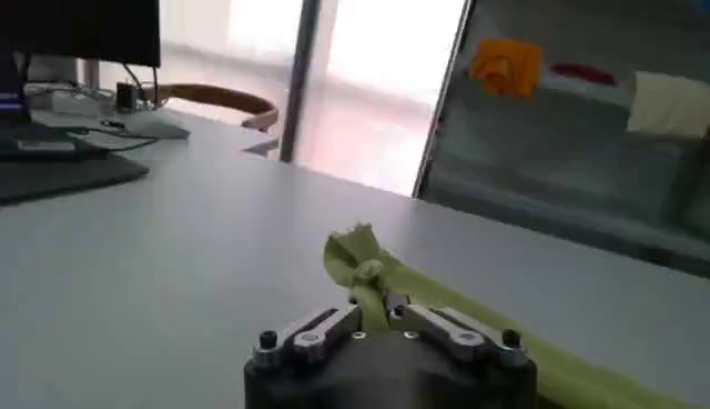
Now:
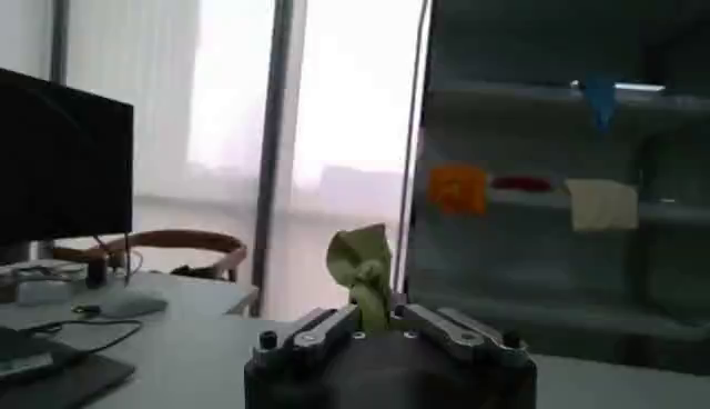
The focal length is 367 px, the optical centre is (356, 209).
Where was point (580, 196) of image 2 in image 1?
[647, 93]
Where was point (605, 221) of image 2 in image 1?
[666, 125]
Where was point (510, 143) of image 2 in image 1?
[583, 27]
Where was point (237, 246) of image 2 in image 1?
[269, 109]
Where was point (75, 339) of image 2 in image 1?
[98, 140]
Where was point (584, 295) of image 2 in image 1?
[615, 205]
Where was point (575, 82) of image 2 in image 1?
out of view
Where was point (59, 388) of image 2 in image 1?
[79, 169]
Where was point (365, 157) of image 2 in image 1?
[412, 28]
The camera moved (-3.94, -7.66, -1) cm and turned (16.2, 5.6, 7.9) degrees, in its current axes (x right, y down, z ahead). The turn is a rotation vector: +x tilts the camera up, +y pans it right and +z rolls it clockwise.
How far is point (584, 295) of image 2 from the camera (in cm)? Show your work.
Match in image 1: (615, 205)
Lens distortion: small
With the camera's turn undone = (615, 205) rotated by (-16.2, -5.6, -7.9) degrees = (574, 275)
Disparity in y = 275 − 295 = -20 px
Pixels from centre = 275 − 209 = 66 px
Depth = (focal length × move down − pixels from centre × move ahead) ÷ disparity = (367 × (-7.66) − 66 × (-1)) ÷ (-20) = (-2811.22 − (-66)) ÷ (-20) = -2745.22 ÷ (-20) = 137.3 cm
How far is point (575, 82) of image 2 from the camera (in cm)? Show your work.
Match in image 1: out of view, so can't triangulate
Estimated depth ≈ 149.6 cm
